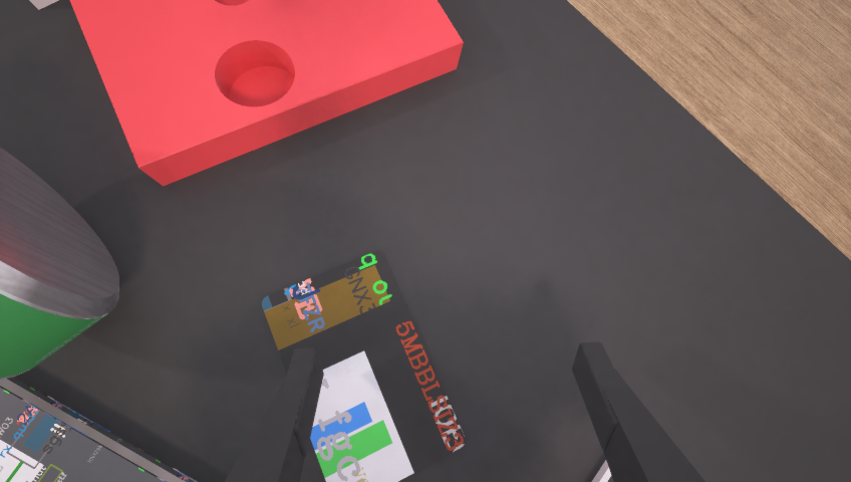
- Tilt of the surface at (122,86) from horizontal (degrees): 0°
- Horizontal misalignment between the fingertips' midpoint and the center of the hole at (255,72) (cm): 14 centimeters
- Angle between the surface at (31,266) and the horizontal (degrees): 90°
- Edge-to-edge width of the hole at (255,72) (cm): 3 centimeters
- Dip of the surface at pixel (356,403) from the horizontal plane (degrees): 0°
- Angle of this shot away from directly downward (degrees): 16°
